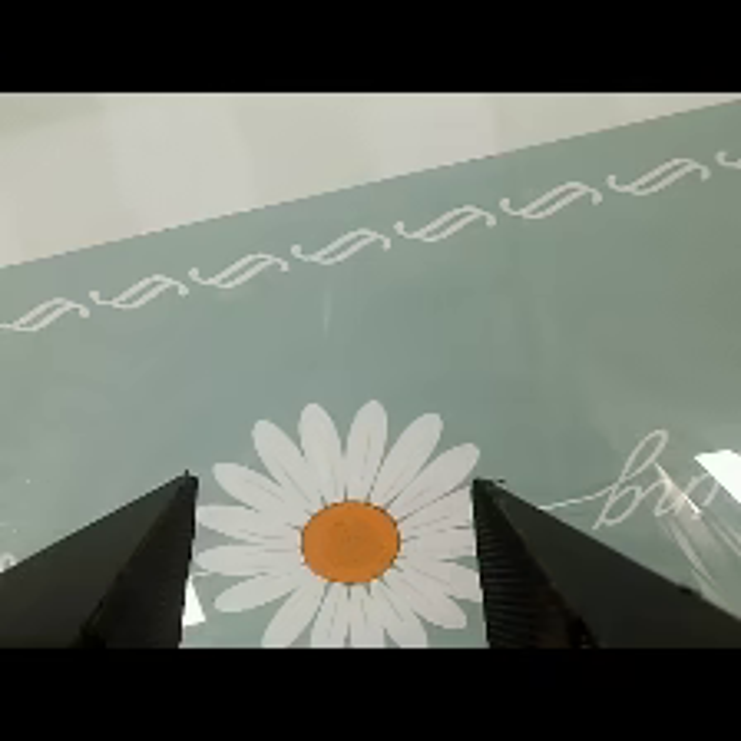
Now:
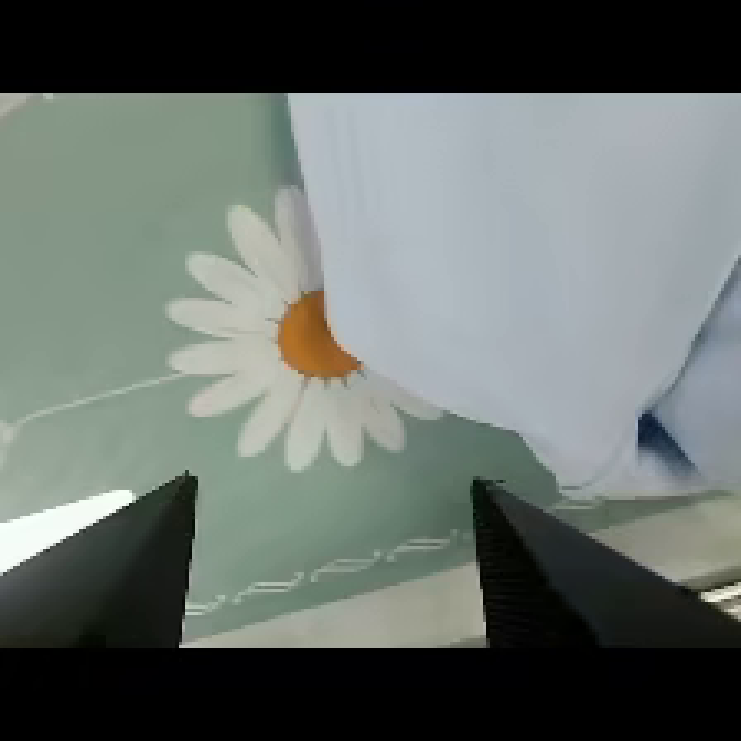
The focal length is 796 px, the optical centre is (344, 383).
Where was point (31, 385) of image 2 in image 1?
hidden
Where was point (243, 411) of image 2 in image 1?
[268, 610]
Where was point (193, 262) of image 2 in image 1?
[220, 471]
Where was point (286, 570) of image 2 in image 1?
out of view
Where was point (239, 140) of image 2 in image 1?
[268, 364]
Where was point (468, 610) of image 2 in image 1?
out of view
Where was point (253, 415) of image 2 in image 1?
[276, 613]
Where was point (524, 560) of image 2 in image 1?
on the gripper
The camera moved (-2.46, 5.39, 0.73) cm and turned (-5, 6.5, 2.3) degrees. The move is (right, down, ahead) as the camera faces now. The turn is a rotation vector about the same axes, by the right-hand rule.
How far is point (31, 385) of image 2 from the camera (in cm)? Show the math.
Same point in image 1: hidden, so can't triangulate
Estimated depth ≈ 29.6 cm
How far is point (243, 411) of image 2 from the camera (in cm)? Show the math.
Same point in image 1: (268, 610)
Lens distortion: small
Corrected for the turn = (268, 610) rotated by (5, -6.5, -2.3) degrees = (186, 544)
Shift in y = 544 − 411 = 133 px
Pixels from centre = 544 − 383 = 161 px
Depth = (focal length × move down − pixels from centre × move ahead) / shift = (796 × 5.39 − 161 × 0.73) / 133 = (4290.44 − 117.53) / 133 = 4172.91 / 133 = 31.4 cm
